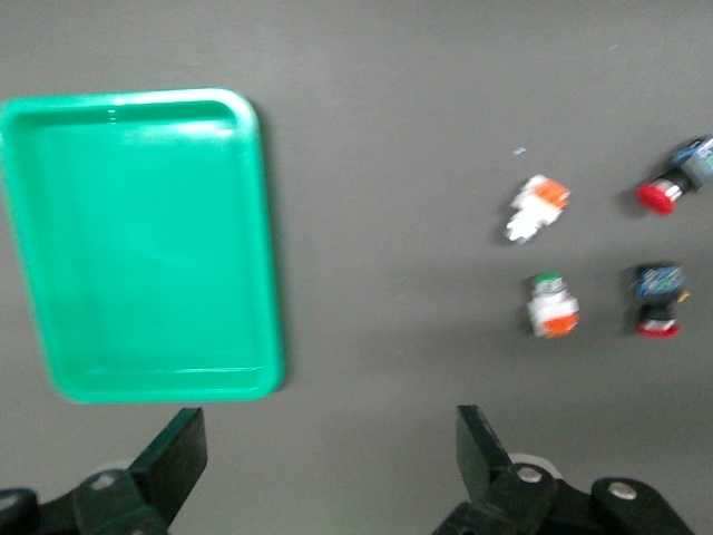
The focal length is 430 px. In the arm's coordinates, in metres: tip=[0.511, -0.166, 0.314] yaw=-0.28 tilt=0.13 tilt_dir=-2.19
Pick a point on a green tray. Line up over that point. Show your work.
Green tray: pixel (135, 190)
Spot straight below the gripper: (363, 267)
Offset right in the image ≈ -0.245 m
Offset up in the image ≈ 0.089 m
Image right, in the arm's axes = (cos(yaw), sin(yaw)) = (cos(-0.28), sin(-0.28)) = (0.961, -0.276)
Image up, in the arm's axes = (-sin(yaw), cos(yaw)) = (0.276, 0.961)
Move = offset right * image right + offset up * image up = -0.245 * (0.961, -0.276) + 0.089 * (0.276, 0.961) = (-0.211, 0.153) m
Goal = tip + move = (0.511, -0.166) + (-0.211, 0.153) = (0.300, -0.013) m
Length of the move = sqrt((-0.211)^2 + 0.153^2) = 0.261 m
Lined up to begin with (within 0.02 m)? 0.261 >= 0.02, so no
